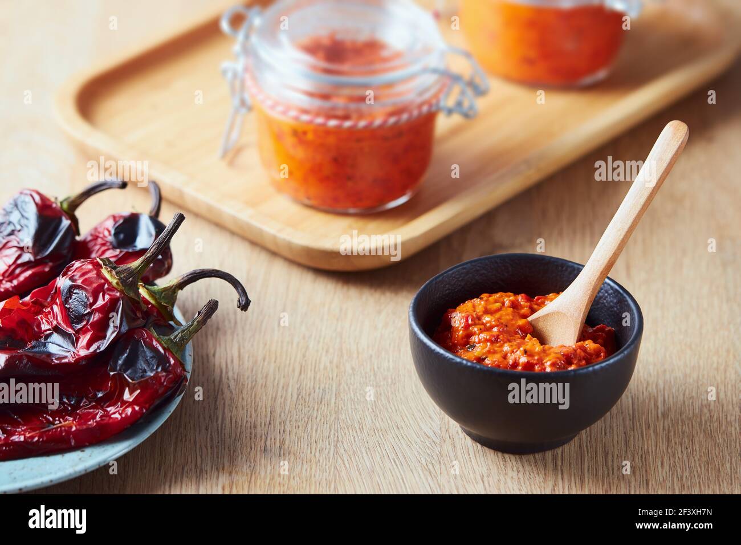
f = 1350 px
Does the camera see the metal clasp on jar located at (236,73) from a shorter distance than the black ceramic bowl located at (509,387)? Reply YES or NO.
NO

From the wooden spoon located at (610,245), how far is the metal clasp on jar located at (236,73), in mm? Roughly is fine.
Just about 272mm.

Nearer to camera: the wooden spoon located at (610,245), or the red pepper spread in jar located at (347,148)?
The wooden spoon, it seems.

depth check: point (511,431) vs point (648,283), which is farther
Point (648,283) is deeper.

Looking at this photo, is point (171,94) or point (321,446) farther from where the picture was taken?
Point (171,94) is the farther one.

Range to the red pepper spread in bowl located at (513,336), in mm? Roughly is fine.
Maybe 572mm.

